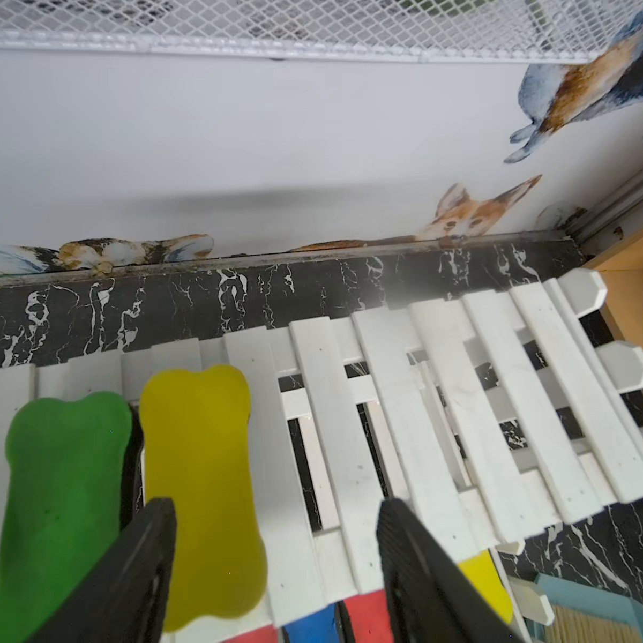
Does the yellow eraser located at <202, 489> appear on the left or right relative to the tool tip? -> That's left.
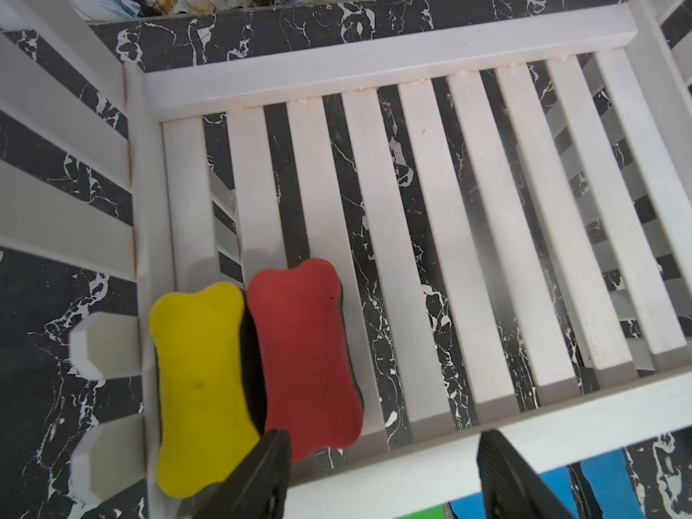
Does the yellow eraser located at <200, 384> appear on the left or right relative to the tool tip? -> That's left.
